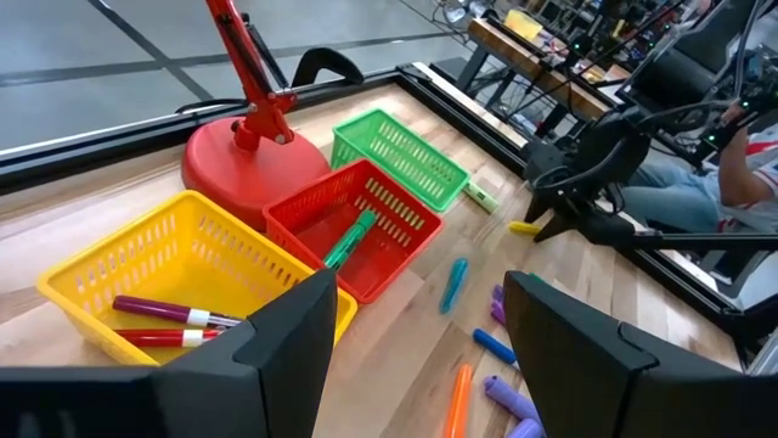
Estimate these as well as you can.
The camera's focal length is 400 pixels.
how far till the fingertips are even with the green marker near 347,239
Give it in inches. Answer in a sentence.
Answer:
The forward offset of the green marker near 347,239 from the gripper's fingertips along the approach axis is 10.1 inches.
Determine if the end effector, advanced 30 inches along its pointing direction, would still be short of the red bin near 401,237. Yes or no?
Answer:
no
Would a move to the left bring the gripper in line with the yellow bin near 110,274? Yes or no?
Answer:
yes
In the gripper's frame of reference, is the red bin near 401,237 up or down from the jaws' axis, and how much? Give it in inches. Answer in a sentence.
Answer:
The TCP, moving up or down in the gripper's frame to center on the red bin near 401,237, needs to go 4.1 inches down.
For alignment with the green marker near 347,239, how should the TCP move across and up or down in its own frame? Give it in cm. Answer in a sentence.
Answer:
To center the green marker near 347,239 on the tool axis, the gripper moves 5.4 centimeters left and 9.0 centimeters down.
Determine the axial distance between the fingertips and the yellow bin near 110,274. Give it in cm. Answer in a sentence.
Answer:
The yellow bin near 110,274 lies ahead of the gripper tips, along the gripper axis, by 12.4 centimeters.
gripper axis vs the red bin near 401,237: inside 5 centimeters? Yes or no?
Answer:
no
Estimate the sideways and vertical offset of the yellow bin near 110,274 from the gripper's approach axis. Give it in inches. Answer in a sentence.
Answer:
The in-plane displacement from the gripper axis to the yellow bin near 110,274 amounts to 7.5 inches left and 2.4 inches down.
